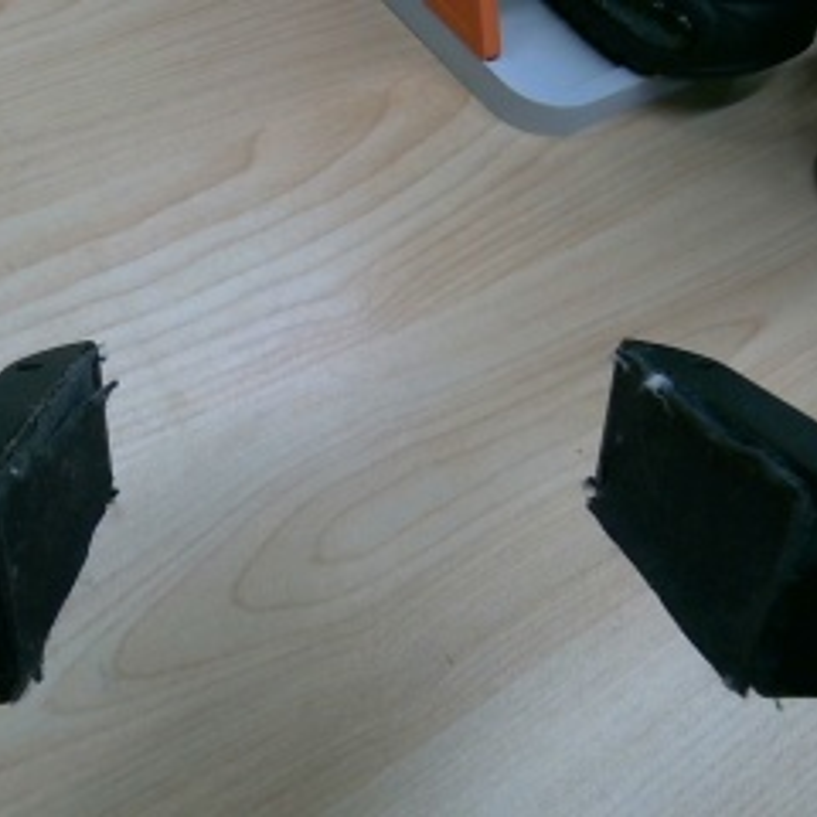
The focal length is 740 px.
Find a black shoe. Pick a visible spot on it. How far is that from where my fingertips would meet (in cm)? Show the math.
Where the fingertips would meet: pixel (339, 376), depth: about 10.8 cm
Black shoe: pixel (679, 39), depth: about 23.9 cm
Forward = object depth - fingertip depth = 23.9 - 10.8 = 13.1 cm
Right of the fingertips: about 11.7 cm
Down from the fingertips: about -11.6 cm
Distance = sqrt(forward^2 + right^2 + down^2) = sqrt(13.1^2 + 11.7^2 + (-11.6)^2) = 21.0 cm
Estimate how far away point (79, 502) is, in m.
0.097
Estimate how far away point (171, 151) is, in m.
0.232
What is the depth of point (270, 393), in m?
0.195
